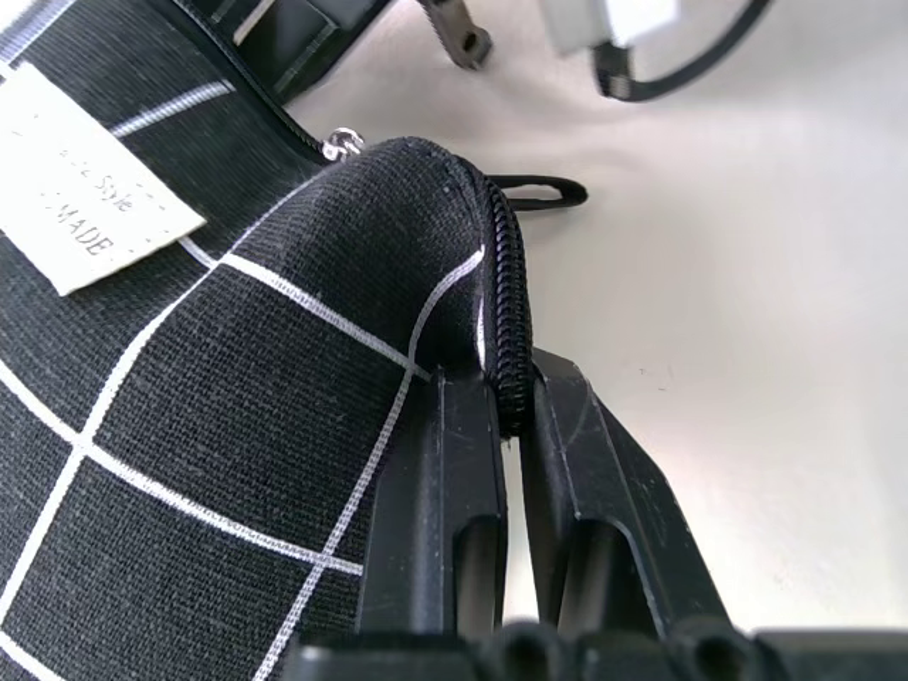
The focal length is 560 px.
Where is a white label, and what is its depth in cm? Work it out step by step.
Pixel: (87, 179)
Opposite edges: (17, 247), (115, 139)
Size in pixels = sqrt((115 - 17)^2 + (247 - 139)^2) = 146 px
Actual size ≈ 2.7 cm
Distance = focal length * actual size / size in pixels = 560 * 2.7 / 146 = 10.4 cm
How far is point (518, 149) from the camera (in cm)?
19.0
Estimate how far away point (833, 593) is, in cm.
14.1
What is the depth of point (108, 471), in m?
0.08
